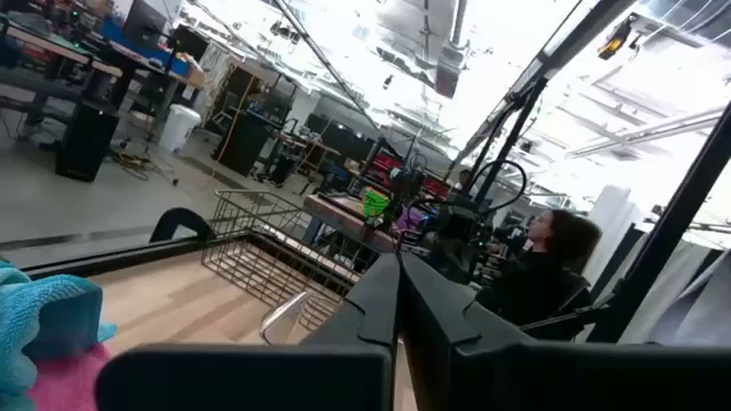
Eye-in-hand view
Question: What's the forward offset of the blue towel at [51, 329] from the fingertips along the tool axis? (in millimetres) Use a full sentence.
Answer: The approach depth from the fingertips to the blue towel at [51, 329] is about 117 mm.

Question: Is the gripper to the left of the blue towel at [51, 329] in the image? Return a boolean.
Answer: false

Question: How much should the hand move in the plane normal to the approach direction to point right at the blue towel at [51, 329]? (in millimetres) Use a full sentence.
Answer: The in-plane displacement from the gripper axis to the blue towel at [51, 329] amounts to 235 mm left and 114 mm down.

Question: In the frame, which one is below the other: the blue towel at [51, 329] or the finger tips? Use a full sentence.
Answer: The blue towel at [51, 329] appears below the finger tips in the frame.

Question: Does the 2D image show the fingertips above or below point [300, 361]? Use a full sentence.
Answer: The fingertips appear above point [300, 361] in the 2D image.

